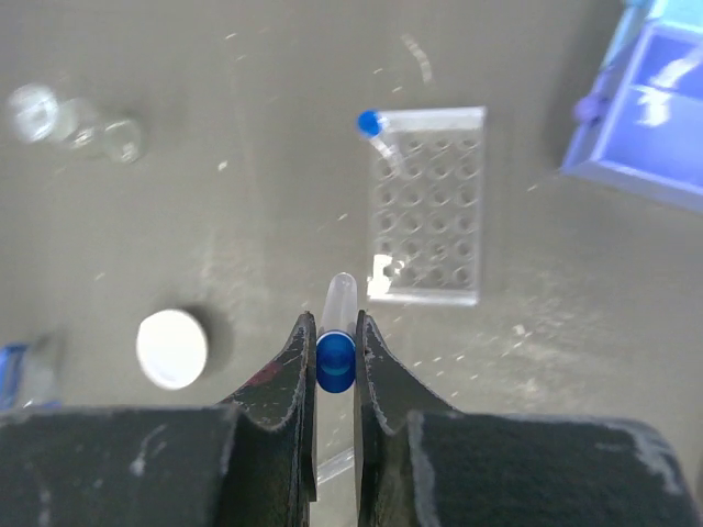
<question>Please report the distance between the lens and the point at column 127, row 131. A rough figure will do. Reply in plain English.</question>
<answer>Approximately 376 millimetres.</answer>
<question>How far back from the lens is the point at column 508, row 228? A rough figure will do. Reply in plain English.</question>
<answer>The depth is 318 millimetres.</answer>
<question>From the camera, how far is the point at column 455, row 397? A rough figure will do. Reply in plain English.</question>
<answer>Close to 334 millimetres.</answer>
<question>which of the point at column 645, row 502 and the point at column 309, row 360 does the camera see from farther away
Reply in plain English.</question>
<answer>The point at column 309, row 360 is more distant.</answer>
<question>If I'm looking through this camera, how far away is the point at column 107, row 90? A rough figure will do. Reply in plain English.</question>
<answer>That's 381 millimetres.</answer>
